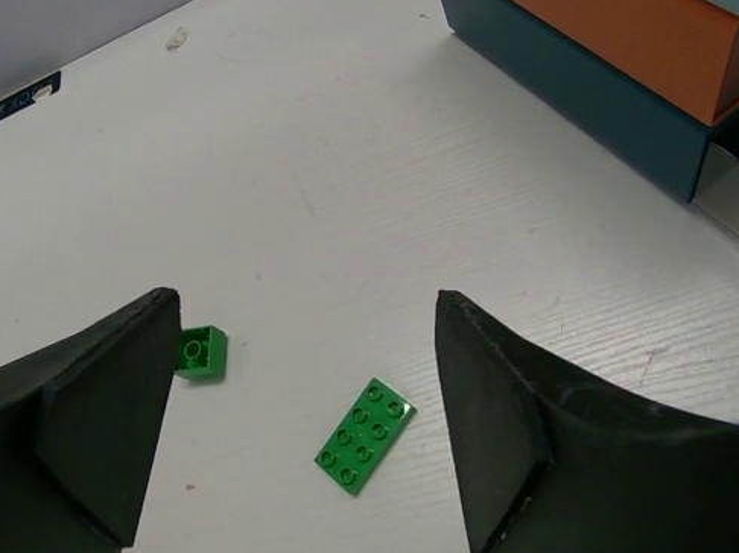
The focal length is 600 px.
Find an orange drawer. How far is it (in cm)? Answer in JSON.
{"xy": [704, 55], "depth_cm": 25.4}
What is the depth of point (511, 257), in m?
0.385
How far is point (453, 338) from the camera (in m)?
0.126
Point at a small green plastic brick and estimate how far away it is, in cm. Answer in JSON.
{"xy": [379, 415], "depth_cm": 36.4}
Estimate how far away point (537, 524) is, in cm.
7.8
